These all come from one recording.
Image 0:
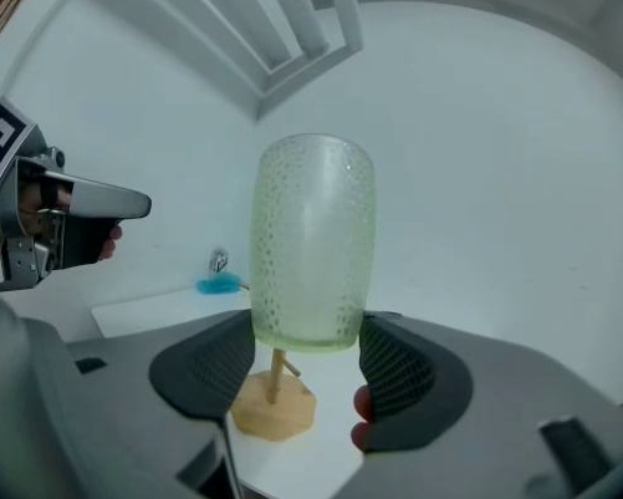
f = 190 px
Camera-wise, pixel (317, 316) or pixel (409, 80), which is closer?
pixel (317, 316)
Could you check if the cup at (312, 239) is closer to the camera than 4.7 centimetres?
No
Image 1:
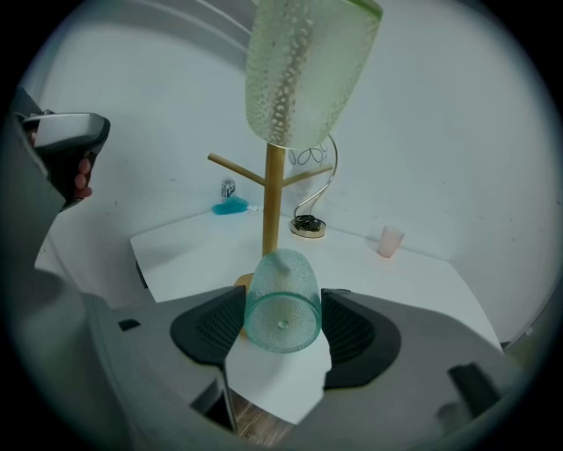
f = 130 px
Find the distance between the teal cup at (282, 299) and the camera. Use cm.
7.5
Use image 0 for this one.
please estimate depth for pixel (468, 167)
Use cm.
52.8
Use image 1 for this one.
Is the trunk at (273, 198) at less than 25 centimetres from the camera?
Yes
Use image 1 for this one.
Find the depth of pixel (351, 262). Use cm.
37.1
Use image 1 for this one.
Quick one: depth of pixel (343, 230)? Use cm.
56.7
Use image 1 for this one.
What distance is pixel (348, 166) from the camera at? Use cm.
47.9
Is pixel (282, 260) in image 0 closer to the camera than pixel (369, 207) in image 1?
Yes
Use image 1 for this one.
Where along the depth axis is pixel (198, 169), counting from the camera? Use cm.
52.9
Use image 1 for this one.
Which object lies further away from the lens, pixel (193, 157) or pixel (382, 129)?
pixel (193, 157)
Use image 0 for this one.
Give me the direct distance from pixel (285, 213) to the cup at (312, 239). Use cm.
1.8
